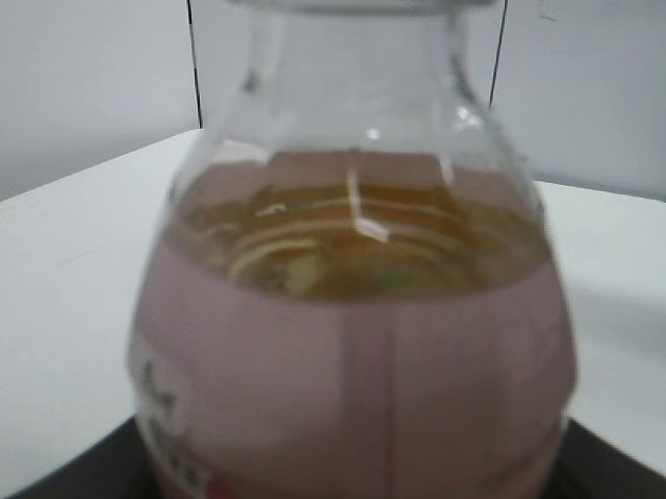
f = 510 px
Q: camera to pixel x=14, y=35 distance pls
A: 0.413 m
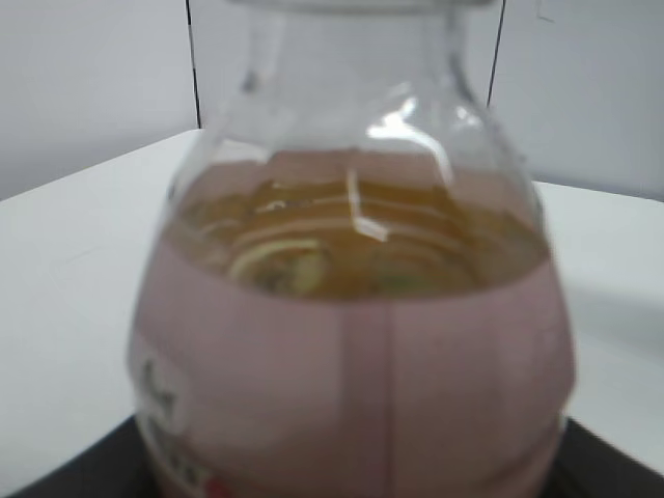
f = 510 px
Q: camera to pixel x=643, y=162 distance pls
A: 0.412 m
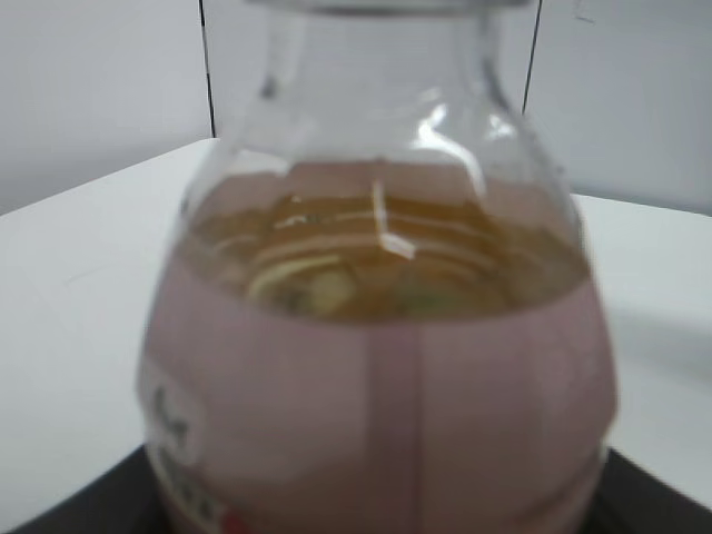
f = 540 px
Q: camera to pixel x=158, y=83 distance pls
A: 0.528 m
